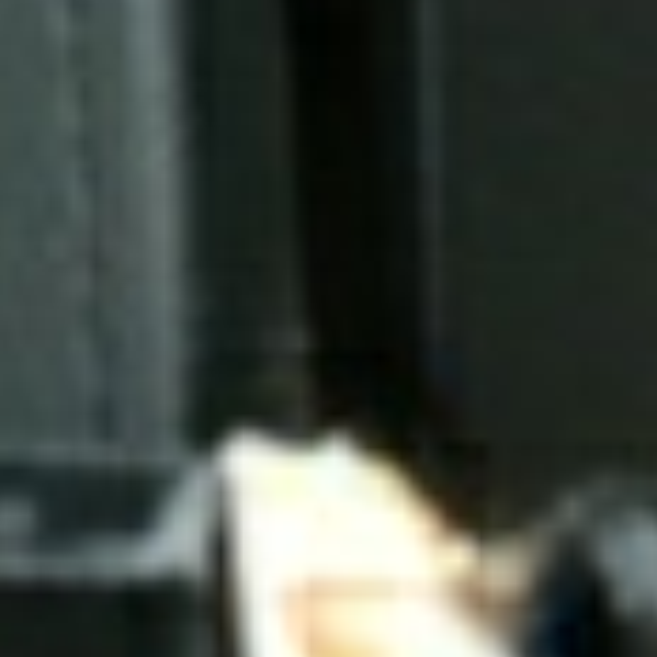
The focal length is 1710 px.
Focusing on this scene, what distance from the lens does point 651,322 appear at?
0.250 feet

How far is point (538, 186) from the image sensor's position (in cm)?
7.3

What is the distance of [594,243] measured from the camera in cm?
7.4

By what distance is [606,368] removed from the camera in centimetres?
7.6

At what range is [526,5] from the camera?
0.233 ft

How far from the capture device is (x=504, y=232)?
72 millimetres

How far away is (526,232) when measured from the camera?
7.3cm
